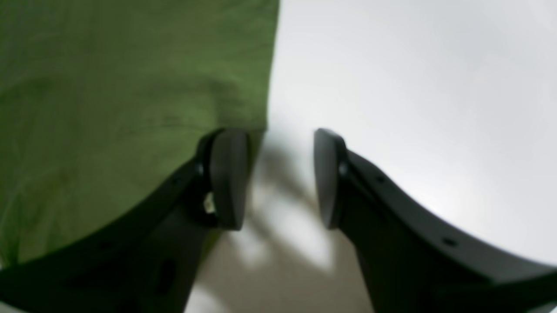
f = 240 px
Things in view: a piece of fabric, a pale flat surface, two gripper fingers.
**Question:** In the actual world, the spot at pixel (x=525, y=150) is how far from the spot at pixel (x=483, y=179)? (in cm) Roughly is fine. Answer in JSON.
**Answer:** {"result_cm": 2}

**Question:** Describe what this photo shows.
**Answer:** A dark green cloth with some folds lies on the left side of a plain, pale surface. Two black gripper fingers reach in from the bottom, with the left one over the edge of the cloth and the right one over the bare surface.

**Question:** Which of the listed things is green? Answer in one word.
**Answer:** Fabric

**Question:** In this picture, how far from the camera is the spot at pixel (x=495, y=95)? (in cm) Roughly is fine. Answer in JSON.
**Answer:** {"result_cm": 11}

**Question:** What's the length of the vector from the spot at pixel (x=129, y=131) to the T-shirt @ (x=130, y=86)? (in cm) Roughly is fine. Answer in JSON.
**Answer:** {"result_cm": 3}

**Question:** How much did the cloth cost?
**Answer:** I can't tell the cloth's price from a photo.

